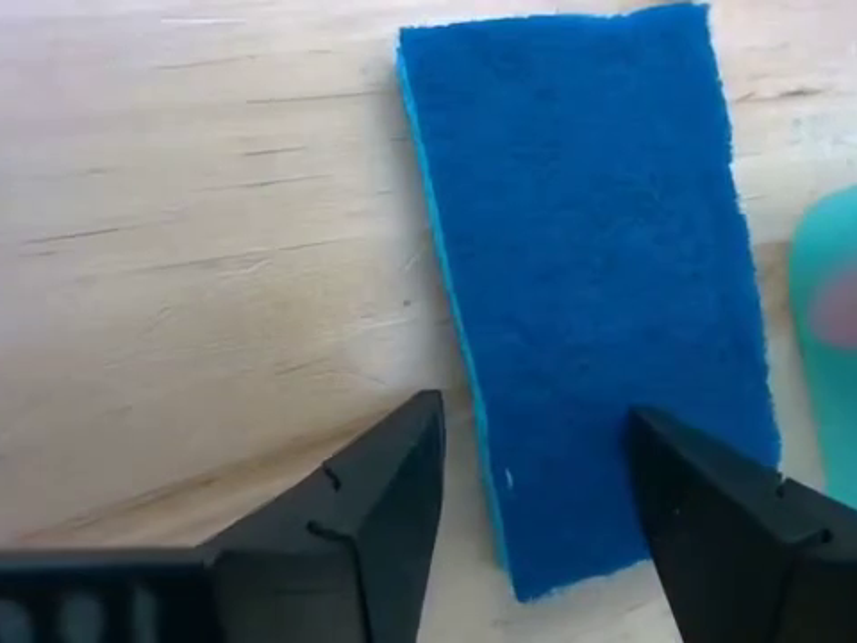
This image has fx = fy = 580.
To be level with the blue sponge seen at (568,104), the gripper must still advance 0.016 m.
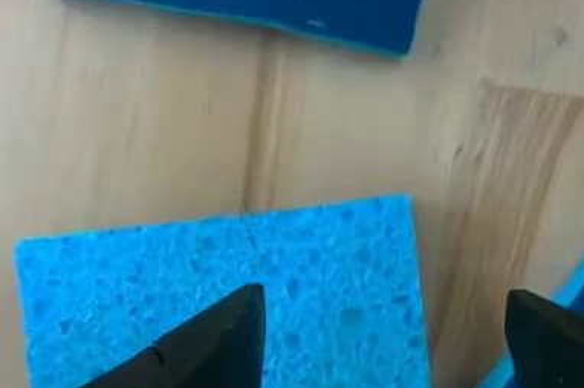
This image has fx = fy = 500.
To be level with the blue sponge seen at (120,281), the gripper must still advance 0.012 m.
